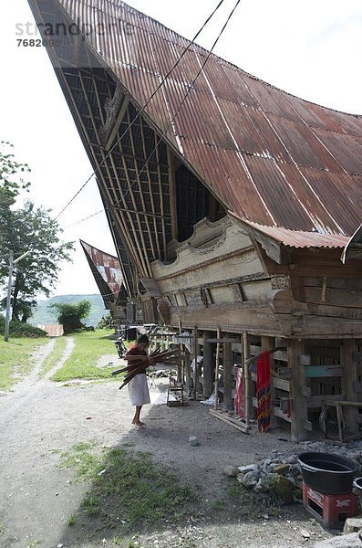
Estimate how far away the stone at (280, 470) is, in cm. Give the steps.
Opposite edges: (273, 469), (289, 469)
Physical span ≈ 22.5 cm
Span in pixels = 289 − 273 = 16 px
Focal length ≈ 350 px
Distance = focal length × physical span ÷ span in pixels = 350 × 22.5 ÷ 16 = 492.2 cm
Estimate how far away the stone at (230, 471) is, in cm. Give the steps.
Opposite edges: (223, 472), (239, 472)
Physical span ≈ 23.0 cm
Span in pixels = 239 − 223 = 16 px
Distance = focal length × physical span ÷ span in pixels = 350 × 23.0 ÷ 16 = 503.1 cm
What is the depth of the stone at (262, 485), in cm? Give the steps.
Opposite edges: (264, 477), (264, 492)
Physical span ≈ 20.6 cm
Span in pixels = 492 − 477 = 15 px
Distance = focal length × physical span ÷ span in pixels = 350 × 20.6 ÷ 15 = 480.7 cm
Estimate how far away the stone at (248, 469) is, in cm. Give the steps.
Opposite edges: (238, 470), (257, 466)
Physical span ≈ 27.9 cm
Span in pixels = √((257 − 238)² + (470 − 466)²) = 19 px
Distance = focal length × physical span ÷ span in pixels = 350 × 27.9 ÷ 19 = 513.9 cm
